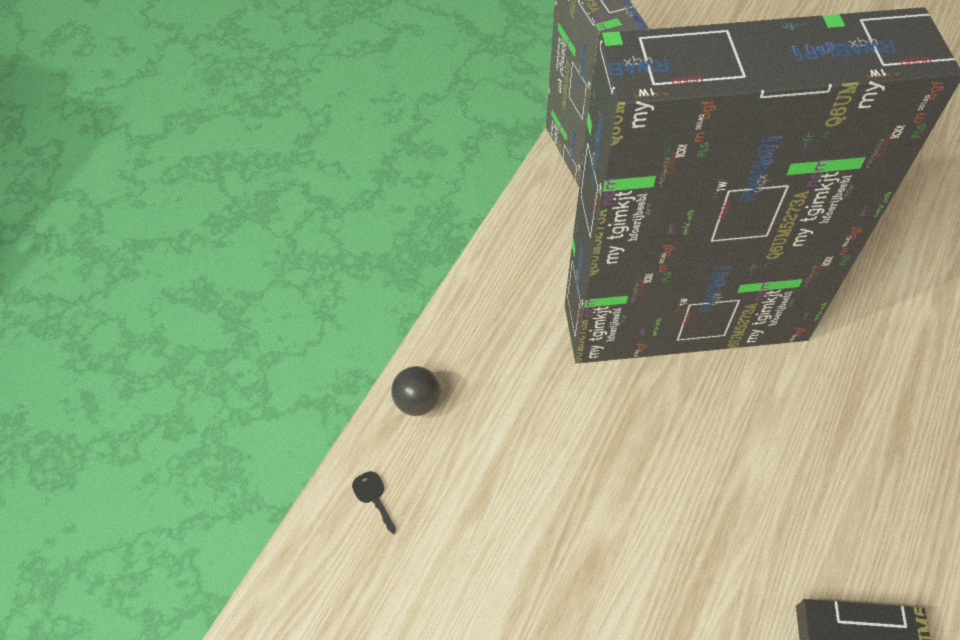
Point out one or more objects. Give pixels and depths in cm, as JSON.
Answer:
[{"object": "box", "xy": [742, 174], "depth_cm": 55.4}]

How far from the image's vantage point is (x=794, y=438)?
2.301ft

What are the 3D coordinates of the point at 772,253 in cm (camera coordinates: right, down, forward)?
(20.8, -4.7, 63.2)

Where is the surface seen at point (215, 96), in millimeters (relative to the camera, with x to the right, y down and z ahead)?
(-555, -469, 1869)

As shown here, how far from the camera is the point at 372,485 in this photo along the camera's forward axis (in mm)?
681

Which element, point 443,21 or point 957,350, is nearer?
point 957,350

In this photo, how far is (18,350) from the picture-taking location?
1543mm

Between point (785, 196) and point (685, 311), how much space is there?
13.7 centimetres

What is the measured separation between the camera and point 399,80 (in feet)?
6.195

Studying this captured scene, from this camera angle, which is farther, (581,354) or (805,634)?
(581,354)

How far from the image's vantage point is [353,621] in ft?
2.067

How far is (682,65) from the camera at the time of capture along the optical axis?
19.96 inches

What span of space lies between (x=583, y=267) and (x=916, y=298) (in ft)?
1.065

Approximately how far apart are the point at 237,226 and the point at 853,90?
1.359 m

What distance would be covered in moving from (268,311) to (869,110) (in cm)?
122.6

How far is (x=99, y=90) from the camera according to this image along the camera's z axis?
1.882m

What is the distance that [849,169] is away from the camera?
22.09 inches

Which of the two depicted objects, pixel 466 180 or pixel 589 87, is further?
pixel 466 180
